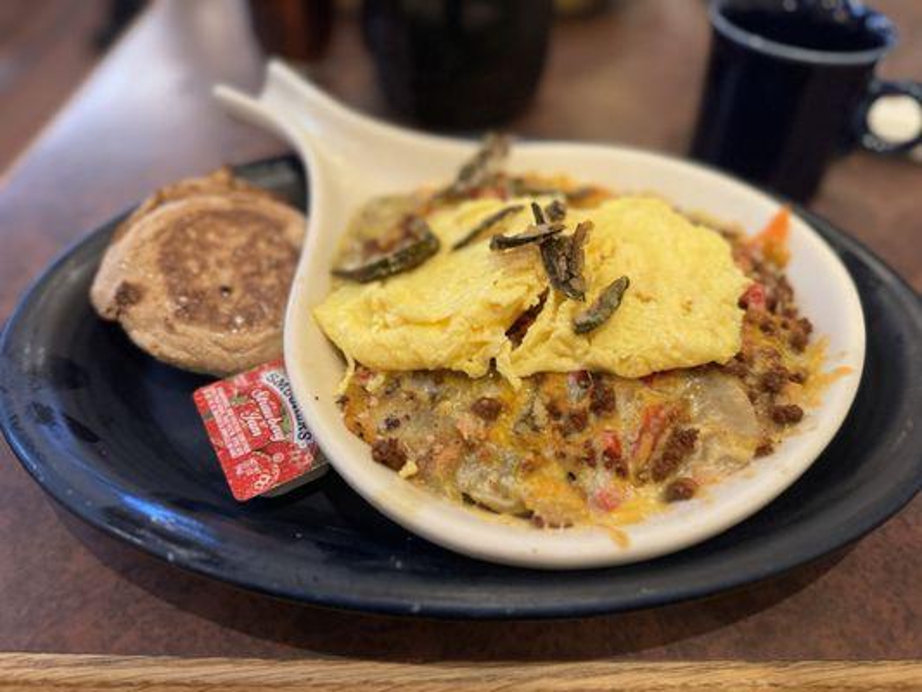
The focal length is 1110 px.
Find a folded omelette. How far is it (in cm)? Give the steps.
Position in the image: (516, 281)
Edge pixels: (315, 315), (748, 284)
Size in the image = sqrt((748 - 315)**2 + (315 - 284)**2) = 434 px
Real size ~ 14.6 cm
Depth = focal length * real size / size in the image = 1110 * 14.6 / 434 = 37.3 cm
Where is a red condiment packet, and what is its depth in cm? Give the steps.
Position in the image: (258, 433)
Edge pixels: (230, 378), (289, 488)
Size in the image = sqrt((289 - 230)**2 + (488 - 378)**2) = 125 px
Real size ~ 4.2 cm
Depth = focal length * real size / size in the image = 1110 * 4.2 / 125 = 37.3 cm
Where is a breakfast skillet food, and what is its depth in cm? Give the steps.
Position in the image: (564, 346)
Edge pixels: (315, 312), (827, 378)
Size in the image = sqrt((827 - 315)**2 + (378 - 312)**2) = 516 px
Real size ~ 16.9 cm
Depth = focal length * real size / size in the image = 1110 * 16.9 / 516 = 36.4 cm
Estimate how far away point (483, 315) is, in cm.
36.3
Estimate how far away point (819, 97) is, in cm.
47.5
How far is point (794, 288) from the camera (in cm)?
41.0
